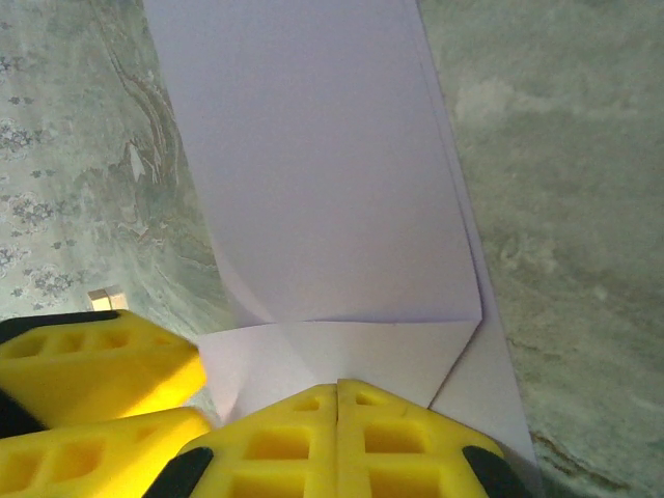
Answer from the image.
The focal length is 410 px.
**Note to self: check how much farther point [201, 308] is from the camera than point [420, 403]. Give it in millimetres.**
~92 mm

**How far is point [204, 22] from where the picture was taken? Give it in millimetres.**
~108 mm

**Tell me whether point [216, 182] is closer to the camera than point [256, 452]. (Y/N)**
N

**Please report the distance between the lens and point [446, 56]. Give it in millimetres.**
~56 mm

**Given 93 mm, is point [273, 463] nearer the camera than that? (Y/N)**
Y

**What's the length of the vector from point [204, 22] to point [216, 182]? Give it in millimetres.**
~44 mm

